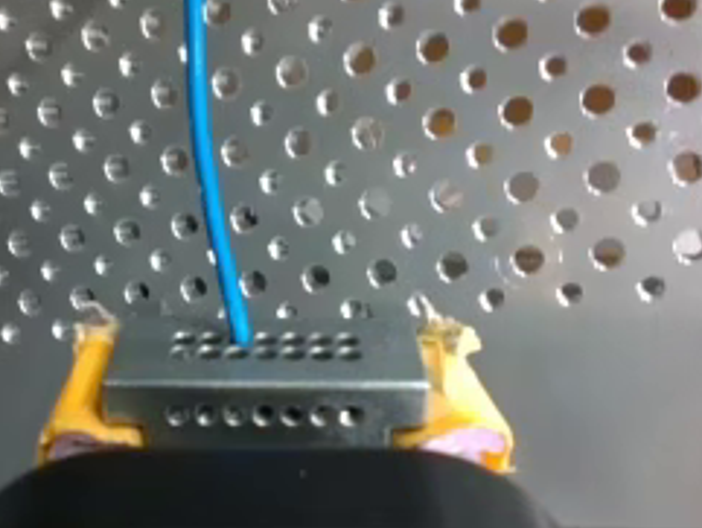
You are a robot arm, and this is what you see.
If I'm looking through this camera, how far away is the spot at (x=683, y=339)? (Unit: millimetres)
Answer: 242
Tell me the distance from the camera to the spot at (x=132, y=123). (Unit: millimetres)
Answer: 272
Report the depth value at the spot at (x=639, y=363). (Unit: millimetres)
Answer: 245
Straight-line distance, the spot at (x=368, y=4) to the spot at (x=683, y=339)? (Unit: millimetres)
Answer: 125
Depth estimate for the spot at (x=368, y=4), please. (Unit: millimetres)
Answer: 254
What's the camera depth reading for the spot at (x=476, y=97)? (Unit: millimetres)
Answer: 247
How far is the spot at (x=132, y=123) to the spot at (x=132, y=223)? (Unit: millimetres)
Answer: 31
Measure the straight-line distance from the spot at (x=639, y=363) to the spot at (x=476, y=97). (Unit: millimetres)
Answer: 84
